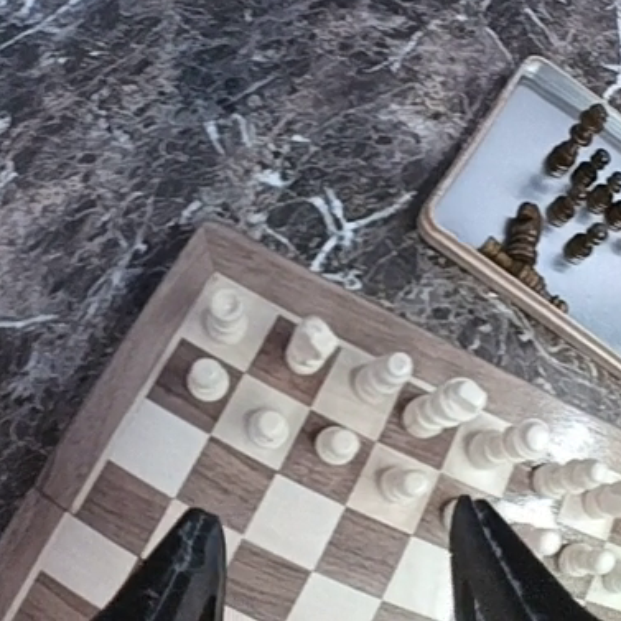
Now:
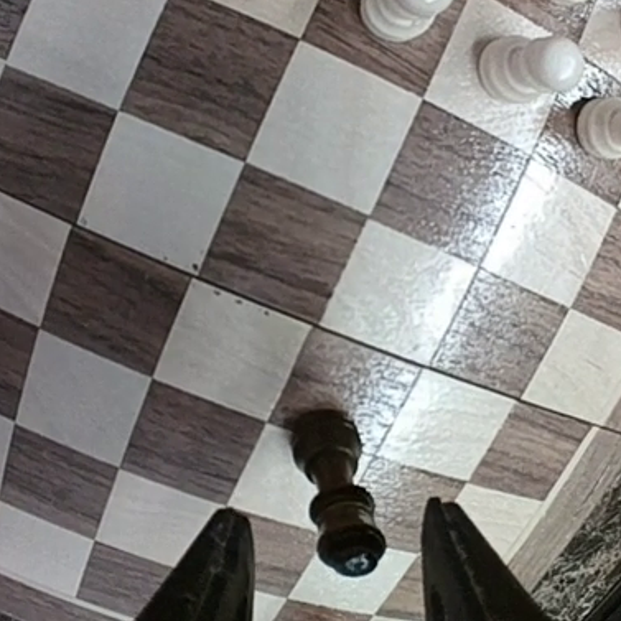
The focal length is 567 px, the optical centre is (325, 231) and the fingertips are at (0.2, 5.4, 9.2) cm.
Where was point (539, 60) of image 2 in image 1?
[537, 538]
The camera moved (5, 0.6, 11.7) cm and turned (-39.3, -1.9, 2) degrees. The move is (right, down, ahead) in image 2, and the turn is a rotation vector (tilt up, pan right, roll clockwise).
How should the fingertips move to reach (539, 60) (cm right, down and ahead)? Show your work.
In image 1: (537, 538)
Lens distortion: too large to triangulate
Estimated depth ≈ 10.1 cm
Right of the camera ≈ 4.1 cm
Down from the camera ≈ -3.3 cm
Offset = (right, down, depth) − fingertips = (4.1, -3.3, 10.1) − (0.2, 5.4, 9.2) = (3.9, -8.7, 0.9) cm
Is that point where the fingertips would close? no
